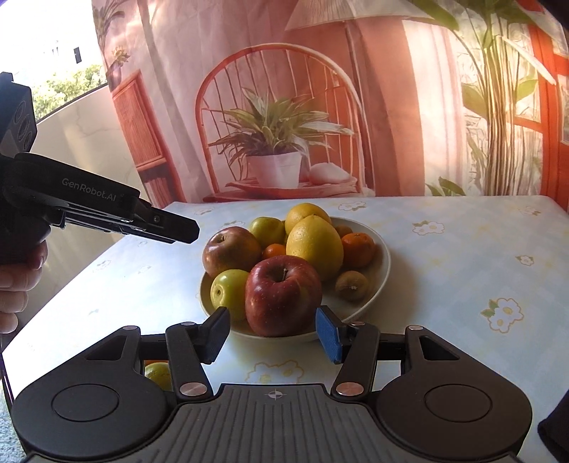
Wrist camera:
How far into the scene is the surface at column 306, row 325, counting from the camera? around 19.6 centimeters
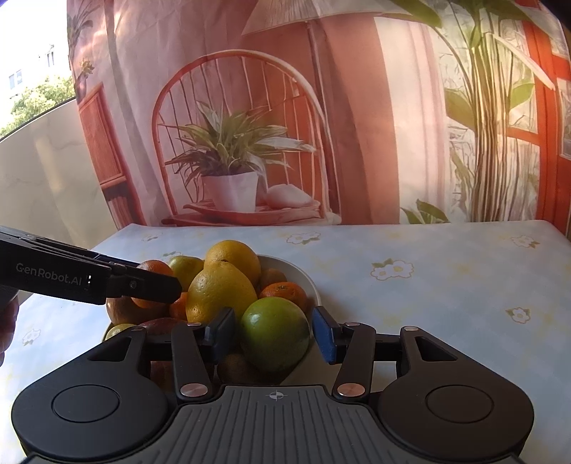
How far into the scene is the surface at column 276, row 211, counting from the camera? around 53.0 centimeters
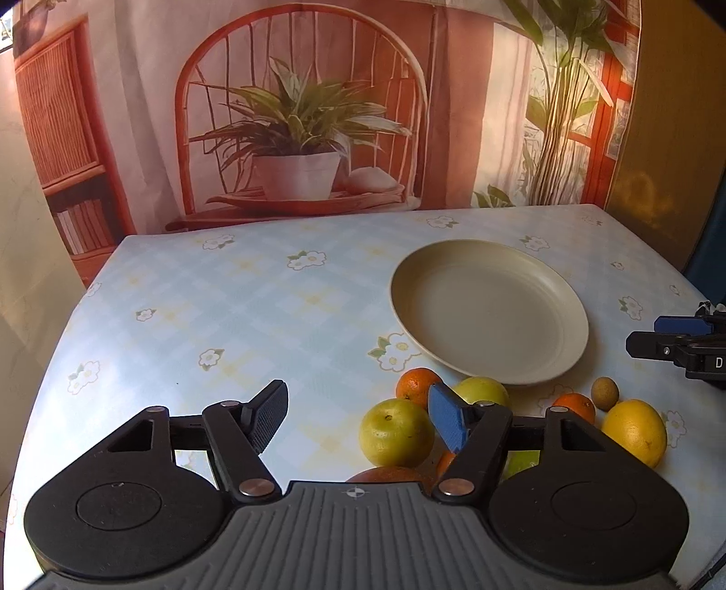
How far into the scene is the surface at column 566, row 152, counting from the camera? around 51.0 centimeters
